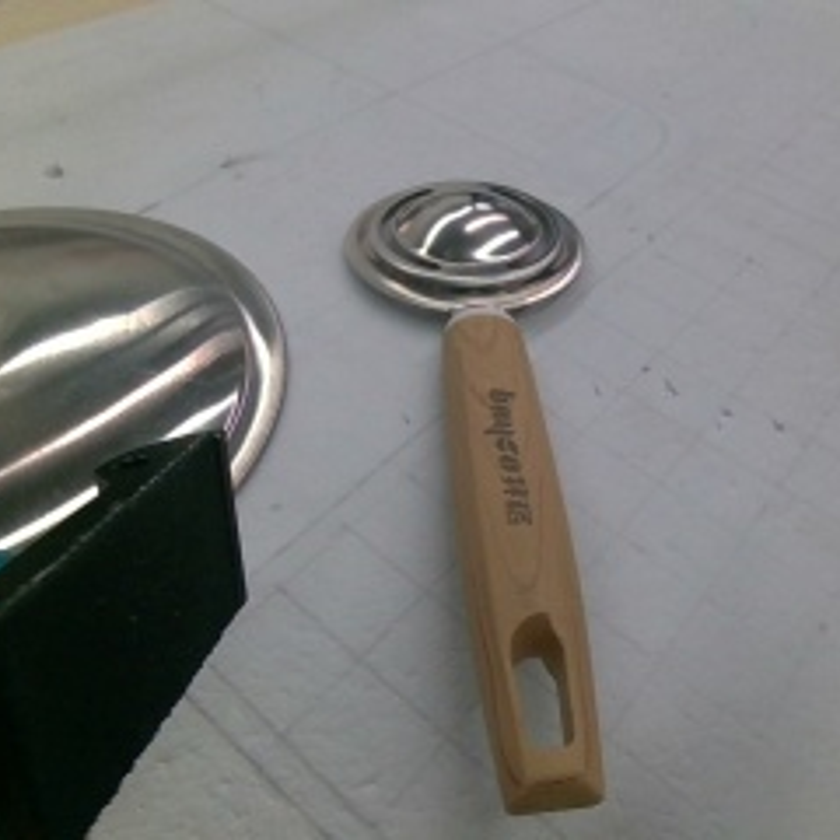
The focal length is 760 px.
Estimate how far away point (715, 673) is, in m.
0.16
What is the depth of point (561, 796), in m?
0.12
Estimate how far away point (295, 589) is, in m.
0.16
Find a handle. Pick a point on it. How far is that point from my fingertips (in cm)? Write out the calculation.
Where the fingertips would meet: at (590, 469), depth: about 11.4 cm
Handle: at (526, 617), depth: about 13.8 cm
Forward = object depth - fingertip depth = 13.8 - 11.4 = 2.4 cm
Right of the fingertips: about -0.9 cm
Down from the fingertips: about 2.9 cm
Distance = sqrt(forward^2 + right^2 + down^2) = sqrt(2.4^2 + (-0.9)^2 + 2.9^2) = 3.9 cm
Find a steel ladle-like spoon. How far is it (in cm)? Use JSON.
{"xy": [460, 246], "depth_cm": 23.2}
